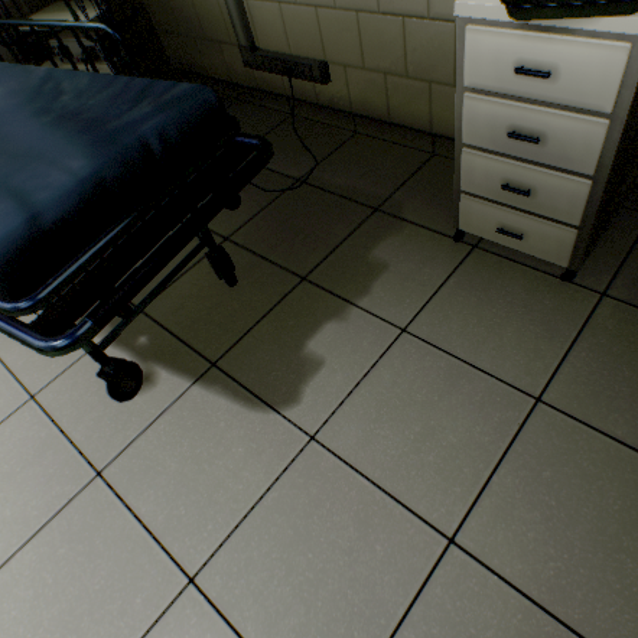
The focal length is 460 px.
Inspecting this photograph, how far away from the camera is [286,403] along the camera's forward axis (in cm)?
156

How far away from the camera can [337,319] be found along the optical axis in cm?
174

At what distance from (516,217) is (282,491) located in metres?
1.18

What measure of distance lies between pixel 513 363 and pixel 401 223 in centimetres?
82

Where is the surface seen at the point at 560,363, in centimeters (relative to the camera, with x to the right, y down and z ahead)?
(78, 14, 143)

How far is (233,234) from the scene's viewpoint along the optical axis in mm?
2200

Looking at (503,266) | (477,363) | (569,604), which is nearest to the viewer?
(569,604)

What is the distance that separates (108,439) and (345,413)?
818mm

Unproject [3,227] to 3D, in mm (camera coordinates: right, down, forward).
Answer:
(-650, -190, 1007)

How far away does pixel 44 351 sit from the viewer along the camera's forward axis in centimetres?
102

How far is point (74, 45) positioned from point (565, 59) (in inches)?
104

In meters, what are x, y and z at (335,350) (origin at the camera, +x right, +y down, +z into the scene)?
(0.07, 0.11, 1.66)

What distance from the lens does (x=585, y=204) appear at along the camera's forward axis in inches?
52.8

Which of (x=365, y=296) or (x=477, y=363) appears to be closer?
(x=477, y=363)

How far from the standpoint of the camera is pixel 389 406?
4.83 feet

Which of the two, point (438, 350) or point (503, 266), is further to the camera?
point (503, 266)

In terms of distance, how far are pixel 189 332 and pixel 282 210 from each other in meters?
0.77

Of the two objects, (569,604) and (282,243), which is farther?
(282,243)

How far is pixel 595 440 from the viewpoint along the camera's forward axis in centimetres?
126

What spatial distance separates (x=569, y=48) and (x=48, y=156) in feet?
4.32

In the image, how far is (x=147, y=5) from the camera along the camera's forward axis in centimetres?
308

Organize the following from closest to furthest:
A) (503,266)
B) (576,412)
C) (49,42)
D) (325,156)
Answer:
(576,412)
(503,266)
(325,156)
(49,42)

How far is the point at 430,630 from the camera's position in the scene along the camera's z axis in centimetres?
108
